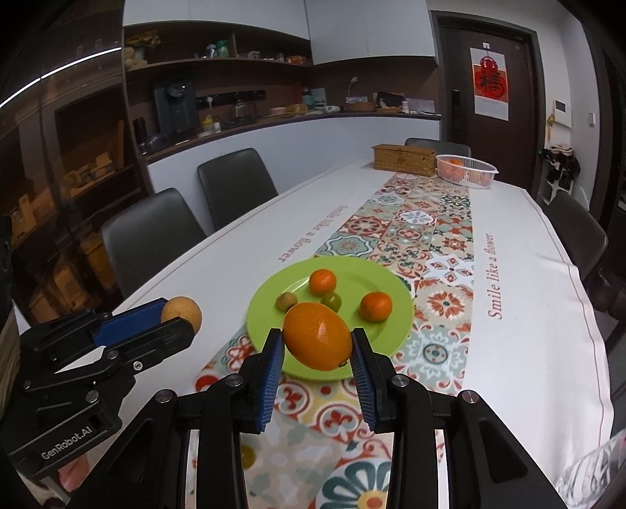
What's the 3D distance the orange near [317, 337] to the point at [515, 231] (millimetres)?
~618 mm
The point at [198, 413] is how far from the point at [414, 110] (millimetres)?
Roughly 2162 mm in a straight line.
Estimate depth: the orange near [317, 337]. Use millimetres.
It's about 103 mm away.
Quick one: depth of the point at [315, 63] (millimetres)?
Estimated at 1463 mm.
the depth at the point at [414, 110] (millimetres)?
Approximately 1535 mm.
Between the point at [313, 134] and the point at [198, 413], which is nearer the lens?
The point at [198, 413].
